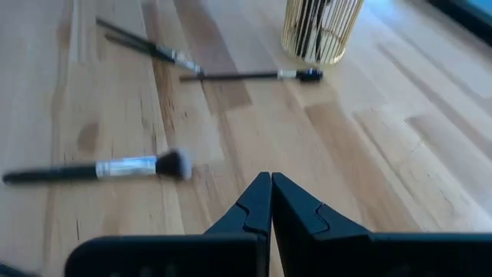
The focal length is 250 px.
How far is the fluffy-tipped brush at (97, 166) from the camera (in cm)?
20.2
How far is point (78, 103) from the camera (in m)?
0.237
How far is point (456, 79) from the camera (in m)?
0.277
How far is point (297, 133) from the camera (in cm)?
22.7
